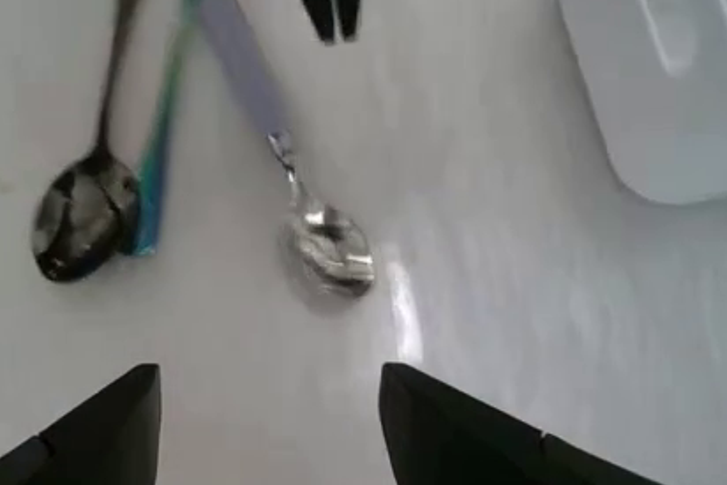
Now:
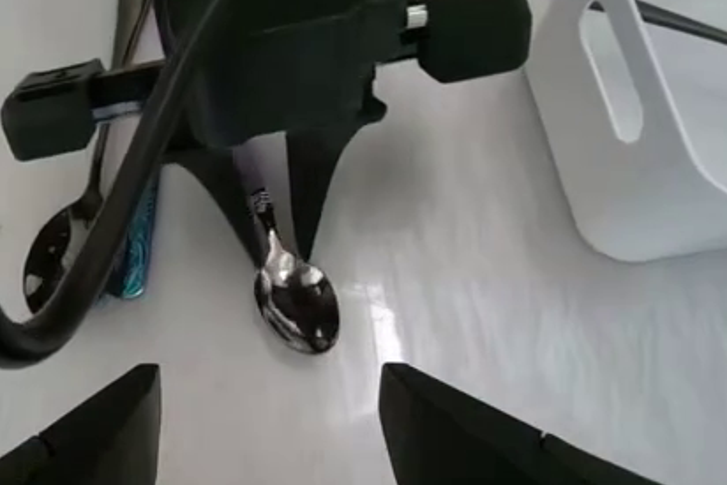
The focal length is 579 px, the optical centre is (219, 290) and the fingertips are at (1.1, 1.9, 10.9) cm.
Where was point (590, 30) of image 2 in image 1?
out of view
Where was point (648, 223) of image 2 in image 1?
[694, 160]
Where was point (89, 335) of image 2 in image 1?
[103, 295]
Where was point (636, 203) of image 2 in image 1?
[681, 138]
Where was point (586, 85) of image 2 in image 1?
[629, 9]
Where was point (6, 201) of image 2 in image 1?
[10, 158]
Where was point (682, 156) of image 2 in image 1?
out of view
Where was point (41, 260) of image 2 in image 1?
[49, 216]
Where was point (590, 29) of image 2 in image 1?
out of view
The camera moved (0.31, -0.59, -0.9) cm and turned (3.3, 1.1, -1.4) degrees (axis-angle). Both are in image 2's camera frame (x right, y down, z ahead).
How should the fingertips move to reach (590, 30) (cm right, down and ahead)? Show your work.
Match in image 1: out of view, so can't triangulate
Estimated depth ≈ 25.6 cm
Right of the camera ≈ 16.6 cm
Down from the camera ≈ -11.7 cm
From the fingertips = (right, down, depth) - fingertips = (16.6, -11.7, 25.6) - (1.1, 1.9, 10.9) = (15.5, -13.6, 14.7) cm
If I closed now, would that point be between the fingertips? no
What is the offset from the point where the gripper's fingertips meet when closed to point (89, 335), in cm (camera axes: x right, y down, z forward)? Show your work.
Match in image 1: (103, 295)
Lens distortion: small, but the point shifts too little to triangulate reliably
Estimated depth ≈ 26.6 cm
Right of the camera = (x - centre x) * depth / focal length = (89 - 219) * 26.6 / 579 = -6.0 cm
Down from the camera = (y - centre y) * depth / focal length = (335 - 290) * 26.6 / 579 = 2.1 cm
From the fingertips = (right, down, depth) - fingertips = (-6.0, 2.1, 26.6) - (1.1, 1.9, 10.9) = (-7.1, 0.2, 15.7) cm
If I closed now, would that point be between the fingertips? no
